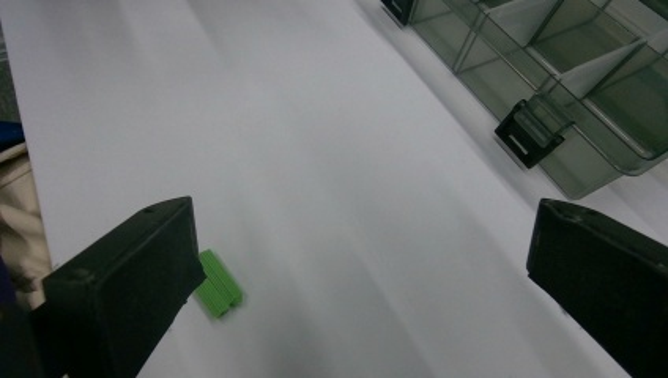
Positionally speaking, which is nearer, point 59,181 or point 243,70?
point 59,181

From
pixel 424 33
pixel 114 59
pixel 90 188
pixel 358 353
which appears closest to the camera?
pixel 358 353

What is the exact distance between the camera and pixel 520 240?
0.159 metres

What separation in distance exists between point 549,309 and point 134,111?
21.8 cm

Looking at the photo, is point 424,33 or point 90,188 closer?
point 90,188

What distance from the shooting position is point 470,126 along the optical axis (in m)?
0.188

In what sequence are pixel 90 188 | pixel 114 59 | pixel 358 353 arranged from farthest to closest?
pixel 114 59 > pixel 90 188 > pixel 358 353

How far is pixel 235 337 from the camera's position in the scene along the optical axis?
5.18 inches

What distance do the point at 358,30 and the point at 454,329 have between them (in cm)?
17.9

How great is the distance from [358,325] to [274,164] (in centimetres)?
8.3

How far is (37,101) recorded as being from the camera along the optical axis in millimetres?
173

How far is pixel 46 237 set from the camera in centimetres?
14.4

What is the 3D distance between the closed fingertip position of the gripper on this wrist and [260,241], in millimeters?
57

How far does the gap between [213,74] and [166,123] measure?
3.9 centimetres

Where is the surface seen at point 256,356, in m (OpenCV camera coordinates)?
(-0.029, 0.064, 0.129)

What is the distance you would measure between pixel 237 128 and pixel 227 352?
0.104 meters

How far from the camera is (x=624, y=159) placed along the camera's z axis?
0.448 ft

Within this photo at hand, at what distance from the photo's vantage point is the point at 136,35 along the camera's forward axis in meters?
0.199

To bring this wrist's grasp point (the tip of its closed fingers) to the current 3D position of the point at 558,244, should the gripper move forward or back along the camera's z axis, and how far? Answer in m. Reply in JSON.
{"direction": "back", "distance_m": 0.032}

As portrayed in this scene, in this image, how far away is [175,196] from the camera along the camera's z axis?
0.512 ft

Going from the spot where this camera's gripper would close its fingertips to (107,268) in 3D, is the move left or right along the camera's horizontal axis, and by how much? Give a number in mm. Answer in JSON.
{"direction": "left", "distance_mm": 46}

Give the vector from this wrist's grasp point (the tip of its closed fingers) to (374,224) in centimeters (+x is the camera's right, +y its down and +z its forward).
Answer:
(1.0, 1.0, 4.5)

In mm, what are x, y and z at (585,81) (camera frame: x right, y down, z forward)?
(129, -55, 173)

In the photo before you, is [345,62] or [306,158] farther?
[345,62]

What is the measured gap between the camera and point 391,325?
138mm

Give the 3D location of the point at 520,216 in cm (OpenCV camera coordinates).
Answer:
(9.1, 1.4, 16.5)

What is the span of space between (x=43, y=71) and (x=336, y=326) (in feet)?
0.661
